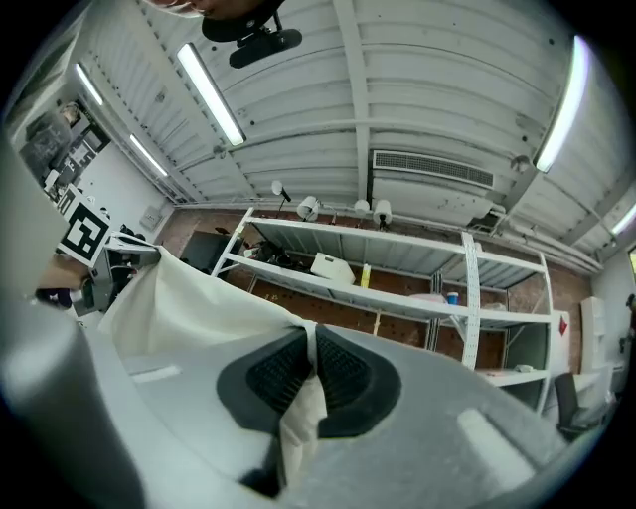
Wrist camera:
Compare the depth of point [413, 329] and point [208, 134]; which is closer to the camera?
Point [413, 329]
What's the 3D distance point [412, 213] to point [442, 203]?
0.35 m
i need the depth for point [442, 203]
1.25 m
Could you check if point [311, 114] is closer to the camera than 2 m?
Yep
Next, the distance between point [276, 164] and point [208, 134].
1.10 m
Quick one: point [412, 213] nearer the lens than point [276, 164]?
Yep
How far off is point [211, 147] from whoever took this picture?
1.63 m
